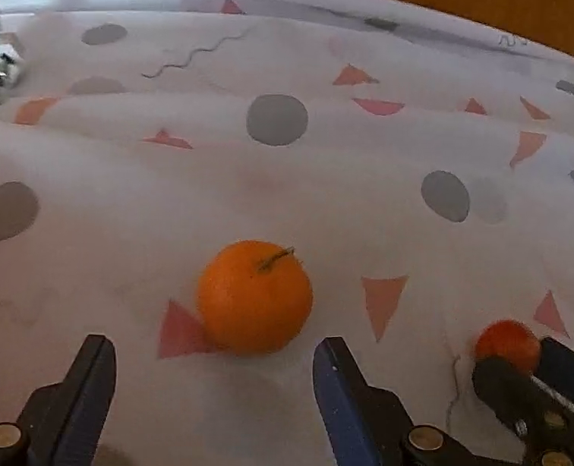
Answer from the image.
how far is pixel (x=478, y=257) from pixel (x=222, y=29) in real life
20.6cm
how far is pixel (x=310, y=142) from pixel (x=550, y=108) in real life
24.0cm
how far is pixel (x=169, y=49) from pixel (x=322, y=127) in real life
10.9cm
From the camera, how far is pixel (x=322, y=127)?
22.7cm
